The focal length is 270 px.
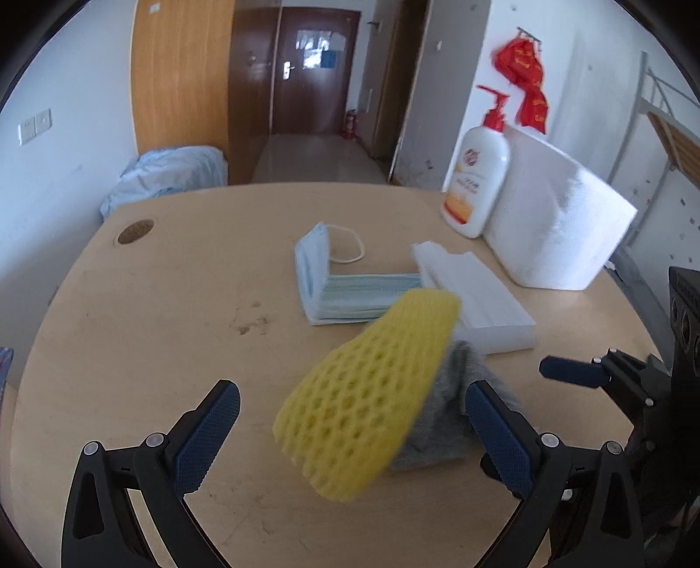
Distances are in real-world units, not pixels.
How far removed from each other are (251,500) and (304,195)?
1.124ft

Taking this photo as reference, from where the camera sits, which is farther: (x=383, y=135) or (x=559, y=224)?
(x=383, y=135)

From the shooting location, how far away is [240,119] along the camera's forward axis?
1299mm

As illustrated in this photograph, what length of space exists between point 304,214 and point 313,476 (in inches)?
10.99

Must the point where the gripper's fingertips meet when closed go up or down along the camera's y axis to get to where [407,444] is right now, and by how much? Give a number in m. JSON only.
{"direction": "down", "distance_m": 0.040}

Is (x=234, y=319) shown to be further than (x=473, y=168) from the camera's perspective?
No

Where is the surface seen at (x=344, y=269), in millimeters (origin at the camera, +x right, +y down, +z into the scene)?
(-7, -32, 249)

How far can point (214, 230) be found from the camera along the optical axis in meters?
0.270

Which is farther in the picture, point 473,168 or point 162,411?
point 473,168

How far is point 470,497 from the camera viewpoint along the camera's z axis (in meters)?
0.125

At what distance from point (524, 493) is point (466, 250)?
0.292 meters

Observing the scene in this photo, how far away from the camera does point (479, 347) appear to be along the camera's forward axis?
0.198m

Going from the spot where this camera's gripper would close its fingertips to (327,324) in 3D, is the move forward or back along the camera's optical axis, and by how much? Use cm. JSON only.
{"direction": "forward", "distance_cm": 7.3}

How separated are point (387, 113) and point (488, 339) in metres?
2.735

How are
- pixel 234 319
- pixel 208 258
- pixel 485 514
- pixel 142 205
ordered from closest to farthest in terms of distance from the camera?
pixel 485 514 < pixel 234 319 < pixel 208 258 < pixel 142 205

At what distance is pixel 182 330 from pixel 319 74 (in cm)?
384.2

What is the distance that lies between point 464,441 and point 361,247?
206 mm

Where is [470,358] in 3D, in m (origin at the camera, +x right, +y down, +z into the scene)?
(0.070, 0.032, 0.147)

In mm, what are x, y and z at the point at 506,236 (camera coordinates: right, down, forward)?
(185, -81, 277)

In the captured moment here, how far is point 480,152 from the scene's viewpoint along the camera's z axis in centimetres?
24.8

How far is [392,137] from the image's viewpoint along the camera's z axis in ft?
7.569

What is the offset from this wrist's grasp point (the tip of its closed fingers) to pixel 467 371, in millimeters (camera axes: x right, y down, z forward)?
(67, 4, 11)

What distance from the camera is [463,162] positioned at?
0.278 metres

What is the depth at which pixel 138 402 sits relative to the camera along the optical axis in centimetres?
13.4

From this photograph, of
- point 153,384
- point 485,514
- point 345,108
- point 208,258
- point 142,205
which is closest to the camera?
point 485,514

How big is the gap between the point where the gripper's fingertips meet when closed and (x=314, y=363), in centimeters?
5.7

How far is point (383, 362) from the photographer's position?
120 millimetres
